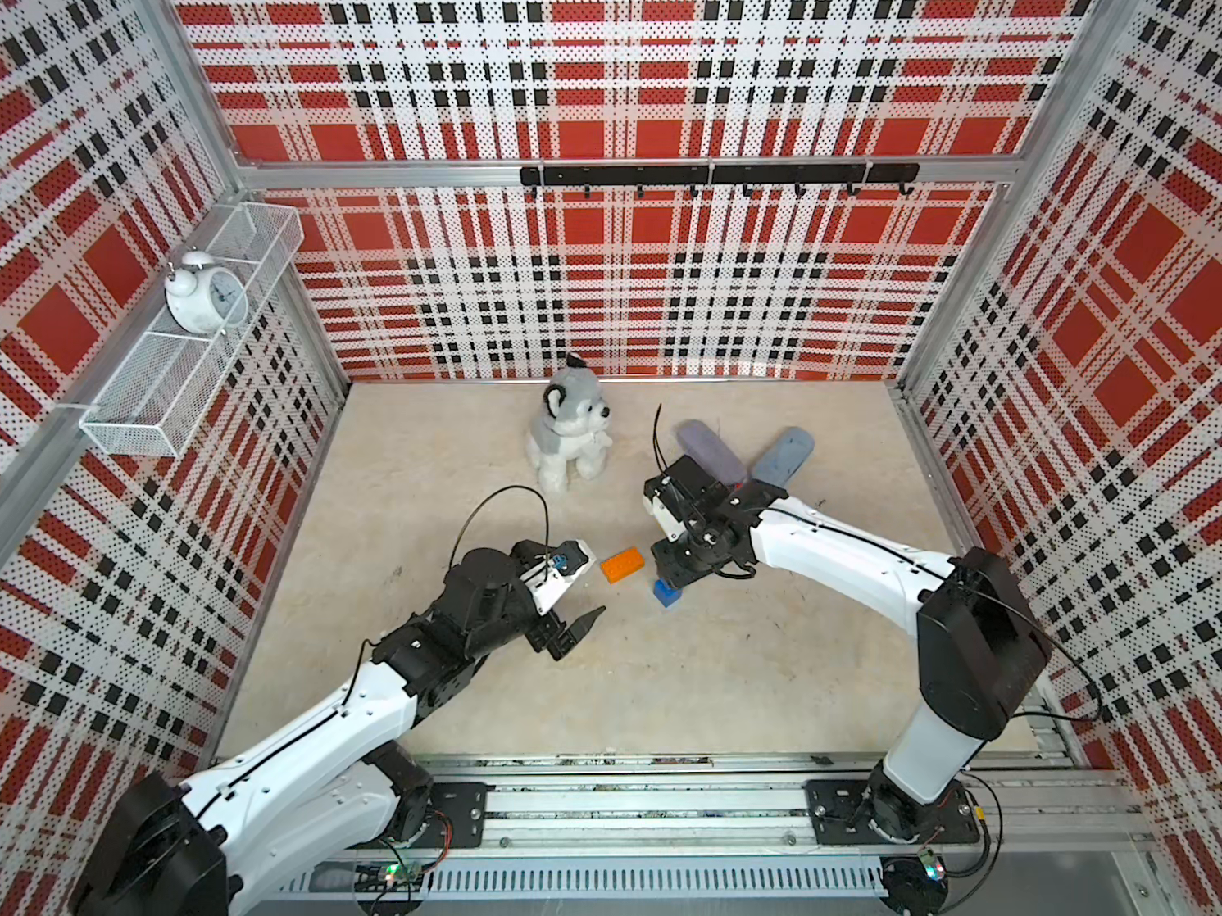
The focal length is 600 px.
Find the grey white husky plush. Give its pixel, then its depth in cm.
(569, 438), 100.3 cm
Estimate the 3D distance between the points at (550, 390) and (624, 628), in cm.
37.9
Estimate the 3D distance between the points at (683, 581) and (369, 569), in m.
0.526
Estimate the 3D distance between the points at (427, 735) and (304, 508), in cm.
48.2
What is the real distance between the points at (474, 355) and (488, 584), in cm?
73.7
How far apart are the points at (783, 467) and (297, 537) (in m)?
0.853
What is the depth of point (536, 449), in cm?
106.2
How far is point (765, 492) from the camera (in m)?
0.641
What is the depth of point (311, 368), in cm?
117.5
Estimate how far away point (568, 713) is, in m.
0.830
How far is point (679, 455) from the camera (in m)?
1.124
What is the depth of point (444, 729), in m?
0.822
